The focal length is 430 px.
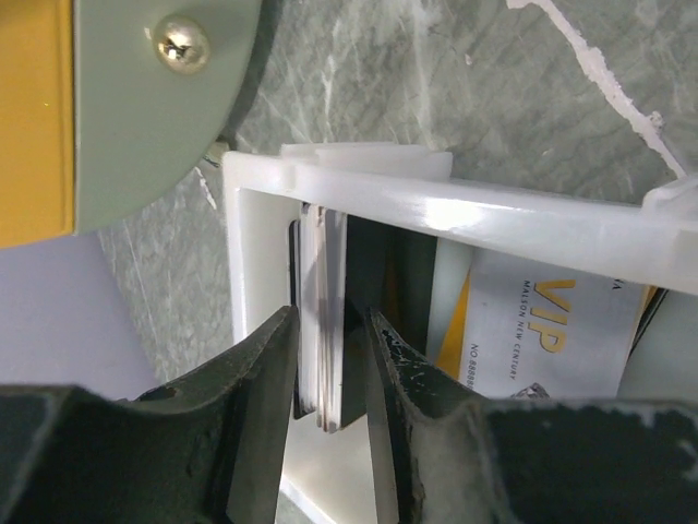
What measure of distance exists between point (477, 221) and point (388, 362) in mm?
36

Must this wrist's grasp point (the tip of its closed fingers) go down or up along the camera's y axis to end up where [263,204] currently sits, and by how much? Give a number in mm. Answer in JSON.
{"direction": "up", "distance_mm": 37}

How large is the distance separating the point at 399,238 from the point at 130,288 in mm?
426

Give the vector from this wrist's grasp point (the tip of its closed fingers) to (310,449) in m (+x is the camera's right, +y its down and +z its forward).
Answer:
(-0.015, 0.049, 0.007)

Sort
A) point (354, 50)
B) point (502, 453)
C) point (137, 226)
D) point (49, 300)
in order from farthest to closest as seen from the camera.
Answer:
point (49, 300)
point (137, 226)
point (354, 50)
point (502, 453)

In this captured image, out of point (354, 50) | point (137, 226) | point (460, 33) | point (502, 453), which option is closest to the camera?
point (502, 453)

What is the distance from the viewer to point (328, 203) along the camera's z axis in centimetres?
10.4

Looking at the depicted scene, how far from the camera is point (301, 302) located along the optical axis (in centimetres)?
14.2

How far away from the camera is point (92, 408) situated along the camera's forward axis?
0.115 feet

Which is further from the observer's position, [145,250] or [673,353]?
[145,250]

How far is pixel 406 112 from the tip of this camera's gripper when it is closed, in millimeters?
89

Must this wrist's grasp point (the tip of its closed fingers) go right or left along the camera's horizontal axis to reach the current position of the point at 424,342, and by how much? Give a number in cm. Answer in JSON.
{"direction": "right", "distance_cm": 3.0}

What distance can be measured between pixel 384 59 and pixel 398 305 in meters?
0.10

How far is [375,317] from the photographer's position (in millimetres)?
128

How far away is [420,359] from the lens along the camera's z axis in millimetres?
96

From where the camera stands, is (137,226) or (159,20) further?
(137,226)

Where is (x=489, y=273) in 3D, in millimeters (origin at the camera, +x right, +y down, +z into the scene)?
(44, 3, 133)

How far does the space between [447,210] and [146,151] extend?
7.10 inches

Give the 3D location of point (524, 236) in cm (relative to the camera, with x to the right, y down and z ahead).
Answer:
(3.0, -0.5, 7.3)

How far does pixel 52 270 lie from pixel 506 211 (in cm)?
57.6

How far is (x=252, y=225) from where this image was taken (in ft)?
0.43

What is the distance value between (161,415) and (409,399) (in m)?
0.04

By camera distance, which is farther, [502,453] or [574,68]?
[574,68]

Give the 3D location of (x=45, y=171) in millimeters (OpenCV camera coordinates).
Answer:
(-134, -41, 187)

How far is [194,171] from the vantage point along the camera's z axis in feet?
1.03

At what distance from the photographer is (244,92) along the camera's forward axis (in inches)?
9.84

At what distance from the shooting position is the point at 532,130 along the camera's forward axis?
5.61 inches
